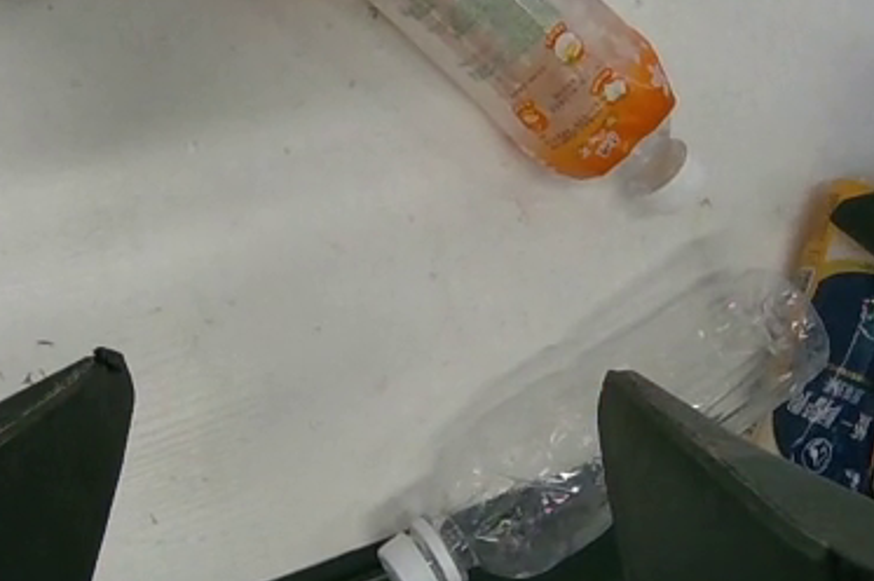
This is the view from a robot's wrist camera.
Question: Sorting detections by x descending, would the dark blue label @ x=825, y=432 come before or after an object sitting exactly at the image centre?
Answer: before

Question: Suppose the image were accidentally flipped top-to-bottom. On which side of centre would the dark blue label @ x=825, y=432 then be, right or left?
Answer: right

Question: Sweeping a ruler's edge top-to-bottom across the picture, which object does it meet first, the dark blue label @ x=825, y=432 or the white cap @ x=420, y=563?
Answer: the dark blue label

